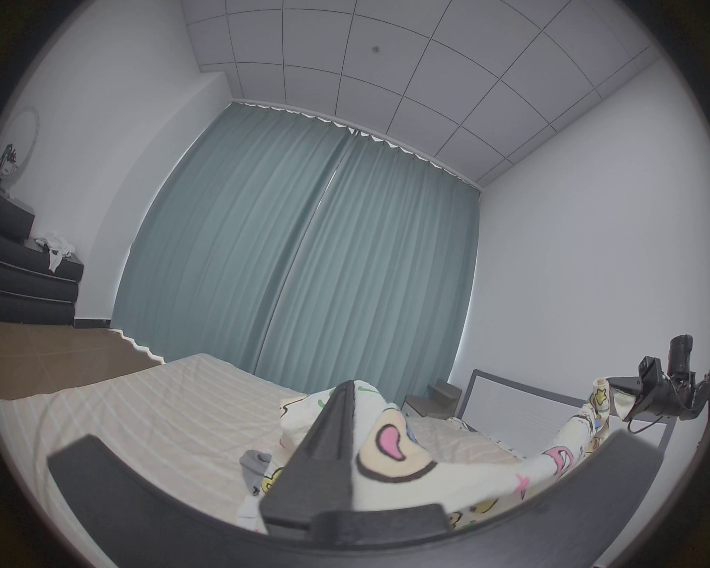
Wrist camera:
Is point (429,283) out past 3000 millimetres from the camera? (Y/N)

N.

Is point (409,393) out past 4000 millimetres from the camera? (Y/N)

N.

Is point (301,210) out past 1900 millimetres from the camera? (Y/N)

N.

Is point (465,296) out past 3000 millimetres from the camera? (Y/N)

N.

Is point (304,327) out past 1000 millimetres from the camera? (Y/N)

Y.

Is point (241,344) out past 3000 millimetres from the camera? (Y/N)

N.

